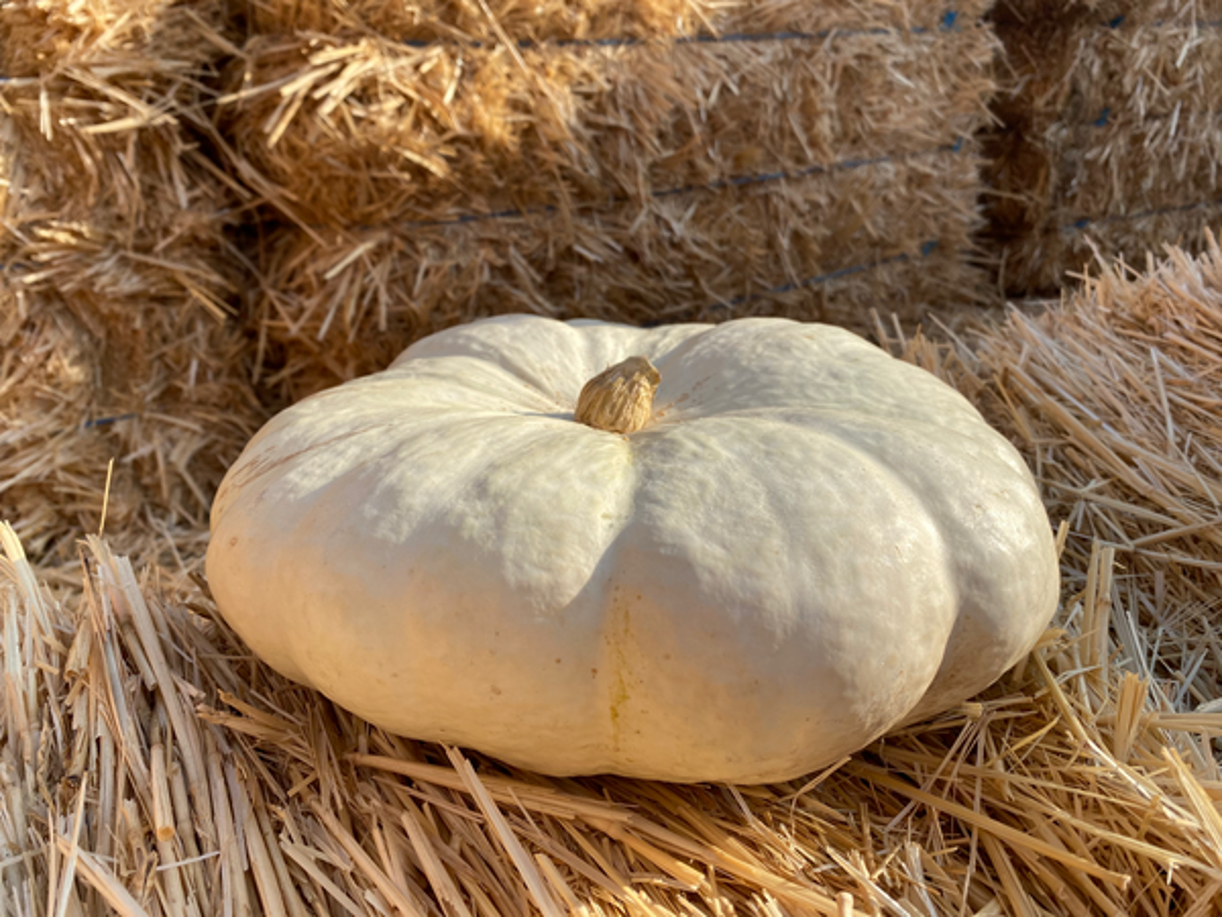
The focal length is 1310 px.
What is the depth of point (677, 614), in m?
0.480
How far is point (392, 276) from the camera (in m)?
0.831
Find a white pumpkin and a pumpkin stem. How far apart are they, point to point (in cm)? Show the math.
White pumpkin: pixel (636, 549), depth ~ 48.9 cm
Pumpkin stem: pixel (620, 396), depth ~ 56.7 cm
Difference in the image plane ~ 6.1 cm
Depth difference = 56.7 - 48.9 = 7.8 cm
Straight-line distance = sqrt(difference in the image plane**2 + depth difference**2) = sqrt(6.1**2 + 7.8**2) = 9.9 cm
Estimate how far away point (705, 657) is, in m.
0.478
